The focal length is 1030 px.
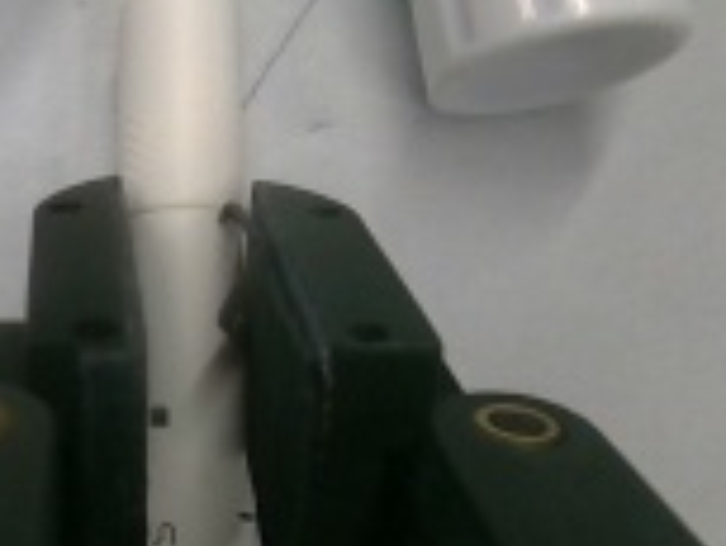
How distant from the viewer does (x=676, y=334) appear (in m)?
0.13

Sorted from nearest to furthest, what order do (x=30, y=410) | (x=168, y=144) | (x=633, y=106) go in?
(x=30, y=410) < (x=168, y=144) < (x=633, y=106)

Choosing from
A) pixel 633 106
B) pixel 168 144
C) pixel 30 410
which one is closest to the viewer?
pixel 30 410

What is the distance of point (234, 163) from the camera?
0.10 metres

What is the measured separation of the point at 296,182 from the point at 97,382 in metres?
0.05

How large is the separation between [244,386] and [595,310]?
4.7 centimetres

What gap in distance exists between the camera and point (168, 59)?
0.312 ft

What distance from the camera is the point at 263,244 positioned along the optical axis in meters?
0.09

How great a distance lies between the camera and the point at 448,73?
108mm

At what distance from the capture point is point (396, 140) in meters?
0.12

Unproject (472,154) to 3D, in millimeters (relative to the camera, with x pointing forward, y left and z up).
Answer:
(122, -11, 13)

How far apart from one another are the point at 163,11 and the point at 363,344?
4.0cm

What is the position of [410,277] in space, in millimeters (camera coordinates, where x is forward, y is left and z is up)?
(117, -4, -1)

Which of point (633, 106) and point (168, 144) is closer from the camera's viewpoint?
point (168, 144)

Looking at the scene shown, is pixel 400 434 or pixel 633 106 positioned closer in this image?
pixel 400 434

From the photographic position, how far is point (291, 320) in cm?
8.1

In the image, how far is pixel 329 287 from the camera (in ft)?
0.27

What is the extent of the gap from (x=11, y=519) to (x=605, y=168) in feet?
0.28

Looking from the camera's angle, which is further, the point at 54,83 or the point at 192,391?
the point at 54,83

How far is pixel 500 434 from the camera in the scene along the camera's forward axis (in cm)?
7.6

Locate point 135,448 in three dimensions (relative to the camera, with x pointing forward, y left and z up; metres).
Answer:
(0.073, 0.017, -0.013)

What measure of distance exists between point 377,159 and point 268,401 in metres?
0.04
